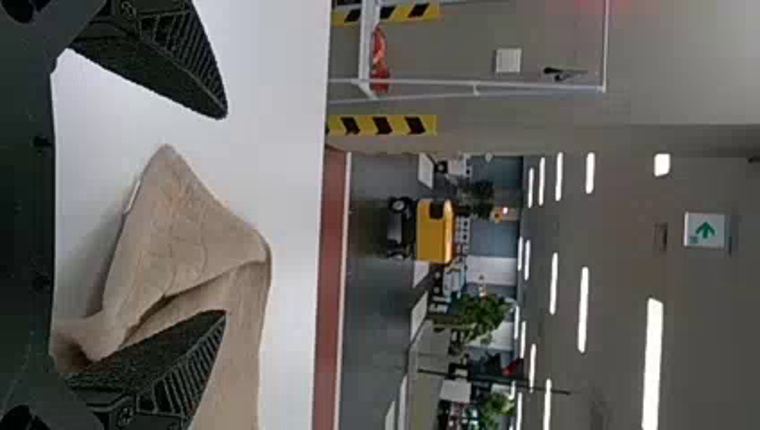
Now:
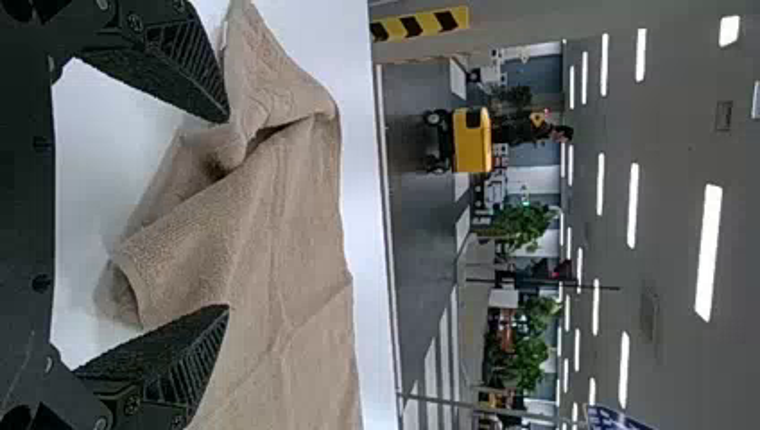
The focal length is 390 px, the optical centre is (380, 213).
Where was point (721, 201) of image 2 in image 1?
[662, 318]
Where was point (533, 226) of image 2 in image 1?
[488, 318]
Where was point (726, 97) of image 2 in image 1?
[662, 219]
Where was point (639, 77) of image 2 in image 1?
[588, 190]
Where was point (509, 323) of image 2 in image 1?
[460, 419]
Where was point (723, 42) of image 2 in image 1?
[657, 172]
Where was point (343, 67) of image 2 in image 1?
[287, 198]
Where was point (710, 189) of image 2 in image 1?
[652, 303]
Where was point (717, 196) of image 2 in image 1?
[659, 311]
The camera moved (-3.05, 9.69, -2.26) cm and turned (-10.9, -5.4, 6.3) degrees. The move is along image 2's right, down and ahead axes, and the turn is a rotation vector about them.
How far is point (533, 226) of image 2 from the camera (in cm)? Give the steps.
Same point in image 1: (488, 318)
Lens distortion: small
Corrected for the turn = (488, 318) rotated by (10.9, 5.4, -6.3) degrees = (532, 229)
Disparity in y = 229 - 226 = 3 px, too small to triangulate
Estimated depth ≈ 917.8 cm
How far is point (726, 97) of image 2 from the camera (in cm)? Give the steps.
Same point in image 1: (662, 219)
Lens distortion: small
Corrected for the turn = (662, 219) rotated by (10.9, 5.4, -6.3) degrees = (725, 105)
Disparity in y = 105 - 97 = 8 px, too small to triangulate
Estimated depth ≈ 324.3 cm
